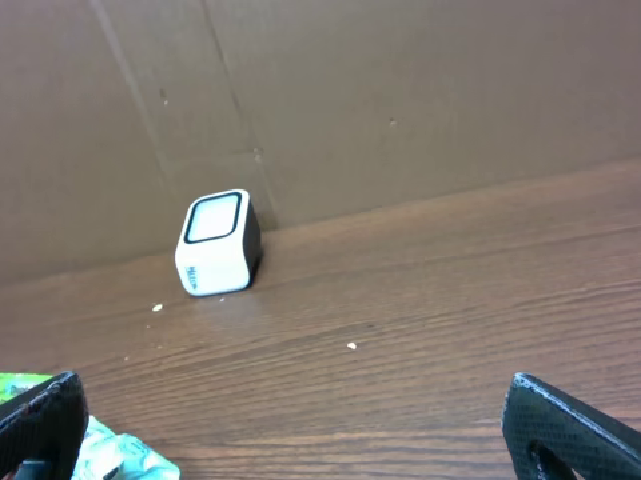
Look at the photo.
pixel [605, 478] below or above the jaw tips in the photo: below
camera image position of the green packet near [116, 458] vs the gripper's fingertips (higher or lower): lower
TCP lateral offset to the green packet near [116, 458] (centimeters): left: 11.4
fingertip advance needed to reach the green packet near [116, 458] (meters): 0.121
